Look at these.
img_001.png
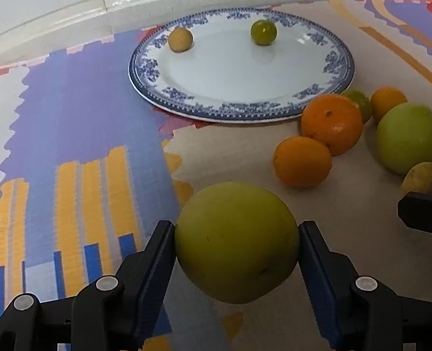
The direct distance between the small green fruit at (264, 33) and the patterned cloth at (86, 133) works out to 200 millimetres.
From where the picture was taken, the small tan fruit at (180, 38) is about 279 millimetres away.
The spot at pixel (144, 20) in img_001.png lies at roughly 319 millimetres from the camera.
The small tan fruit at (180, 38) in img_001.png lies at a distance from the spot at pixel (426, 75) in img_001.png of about 273 millimetres.
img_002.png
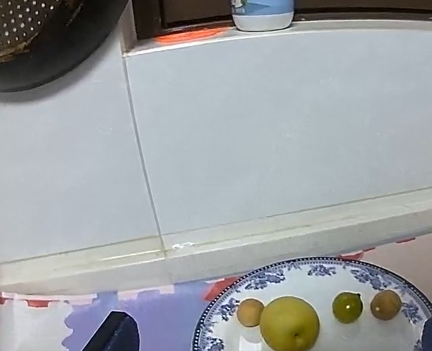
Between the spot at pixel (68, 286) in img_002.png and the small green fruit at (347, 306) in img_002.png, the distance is 290 millimetres.
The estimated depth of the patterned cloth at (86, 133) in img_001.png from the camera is 226 millimetres.
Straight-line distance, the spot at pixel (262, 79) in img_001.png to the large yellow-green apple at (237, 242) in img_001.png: 188 millimetres.
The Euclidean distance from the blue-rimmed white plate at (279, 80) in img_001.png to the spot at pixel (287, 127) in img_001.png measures 61 millimetres.
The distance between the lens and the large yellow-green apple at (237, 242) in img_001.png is 101 millimetres.
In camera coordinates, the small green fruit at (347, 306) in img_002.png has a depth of 320 millimetres.
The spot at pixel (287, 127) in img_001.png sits 214 millimetres from the camera.
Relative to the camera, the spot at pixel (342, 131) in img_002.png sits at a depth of 377 millimetres.
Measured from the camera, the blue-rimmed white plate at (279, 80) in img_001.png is 249 millimetres away.
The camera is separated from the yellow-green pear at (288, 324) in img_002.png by 292 millimetres.
